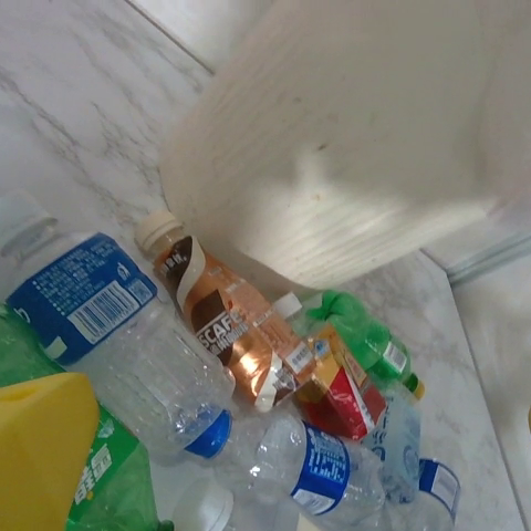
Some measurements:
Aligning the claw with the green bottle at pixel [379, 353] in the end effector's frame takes 64mm to the right and 210mm down.
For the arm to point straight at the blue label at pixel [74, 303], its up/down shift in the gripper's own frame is 48mm down.
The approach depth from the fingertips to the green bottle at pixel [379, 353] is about 256mm.
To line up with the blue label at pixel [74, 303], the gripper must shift left.
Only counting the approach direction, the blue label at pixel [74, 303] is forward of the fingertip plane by 104mm.
